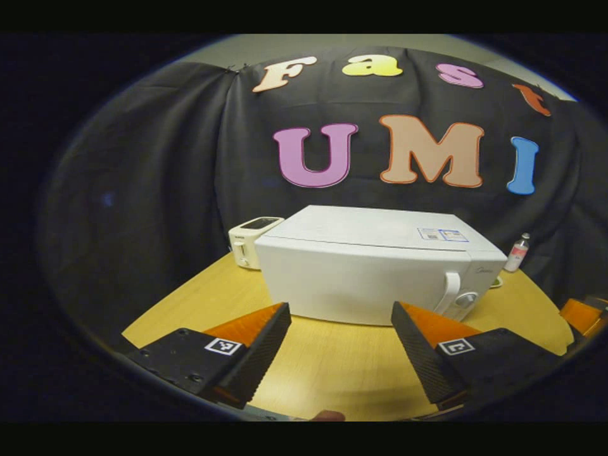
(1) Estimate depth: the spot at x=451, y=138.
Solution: That's 462 mm.
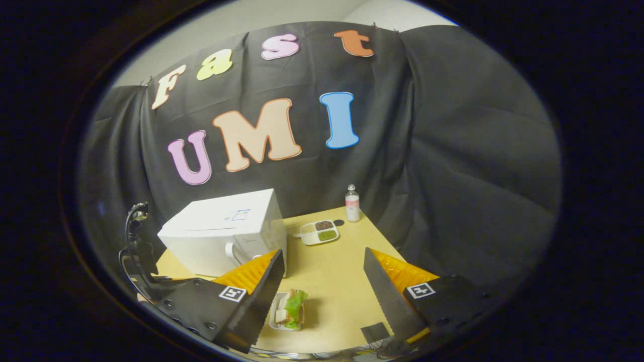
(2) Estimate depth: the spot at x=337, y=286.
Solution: That's 375 mm.
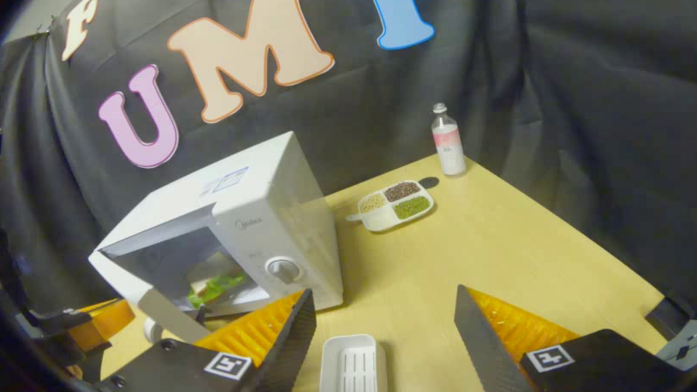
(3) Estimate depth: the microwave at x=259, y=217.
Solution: That's 287 mm.
